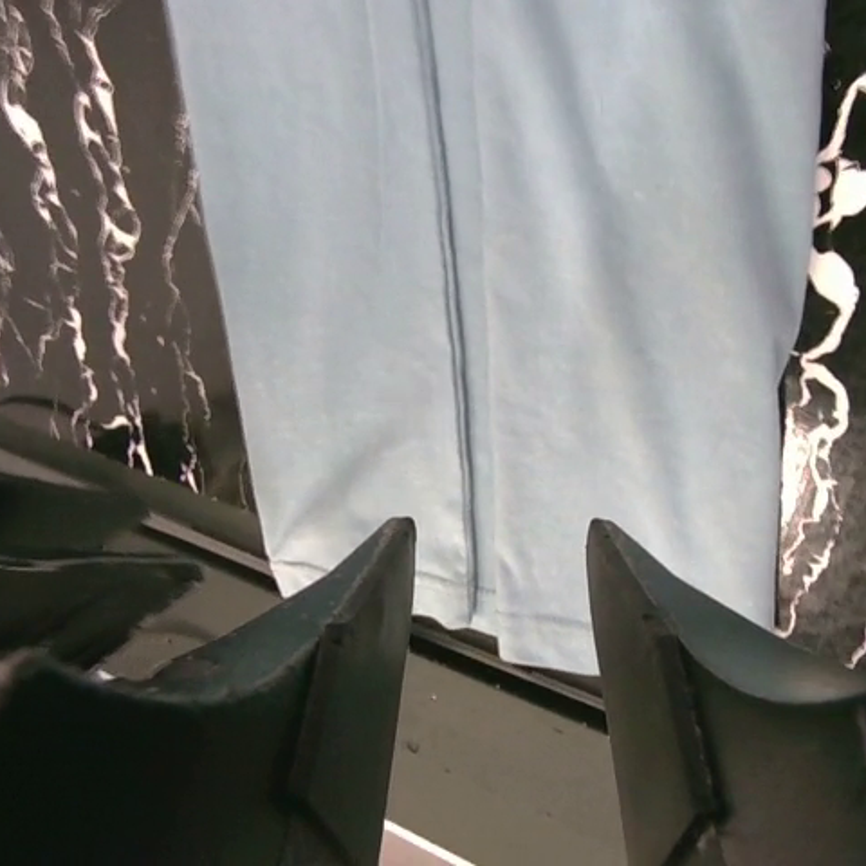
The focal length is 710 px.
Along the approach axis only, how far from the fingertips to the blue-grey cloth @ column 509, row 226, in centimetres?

Still 15.6 cm.

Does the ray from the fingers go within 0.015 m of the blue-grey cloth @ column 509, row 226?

No.

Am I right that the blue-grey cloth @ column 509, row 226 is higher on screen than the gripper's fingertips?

Yes.

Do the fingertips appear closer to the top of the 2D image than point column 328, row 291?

No.

